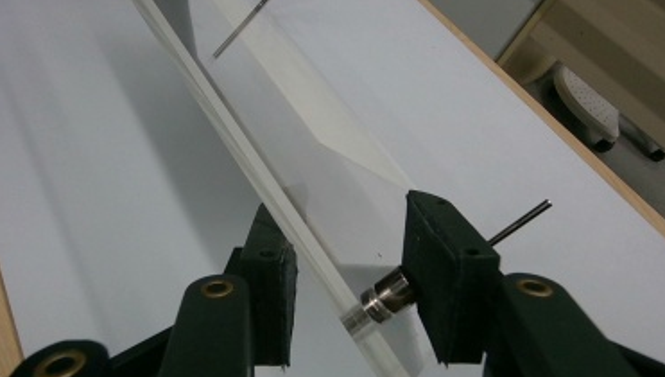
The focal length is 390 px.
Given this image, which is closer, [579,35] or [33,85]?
[33,85]

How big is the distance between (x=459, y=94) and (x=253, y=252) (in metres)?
0.393

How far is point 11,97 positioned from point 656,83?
1514mm

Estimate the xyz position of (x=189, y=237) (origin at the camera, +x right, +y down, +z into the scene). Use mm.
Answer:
(-85, 29, 227)

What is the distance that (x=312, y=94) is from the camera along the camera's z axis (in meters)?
0.341

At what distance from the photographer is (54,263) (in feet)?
0.640

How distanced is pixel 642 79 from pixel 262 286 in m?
1.514

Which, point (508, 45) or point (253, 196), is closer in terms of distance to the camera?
point (253, 196)

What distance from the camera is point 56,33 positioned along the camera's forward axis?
28.8 centimetres

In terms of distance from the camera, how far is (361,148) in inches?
12.47

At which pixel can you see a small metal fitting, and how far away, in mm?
(379, 302), 94 mm

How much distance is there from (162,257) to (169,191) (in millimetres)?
46

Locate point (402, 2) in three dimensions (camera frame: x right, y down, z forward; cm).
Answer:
(9.0, -24.0, 51.3)

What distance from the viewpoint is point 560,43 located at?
4.401 feet

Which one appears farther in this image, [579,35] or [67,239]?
[579,35]

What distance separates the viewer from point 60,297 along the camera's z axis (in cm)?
18.7

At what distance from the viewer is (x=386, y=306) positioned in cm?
9.4

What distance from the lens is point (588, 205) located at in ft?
1.244
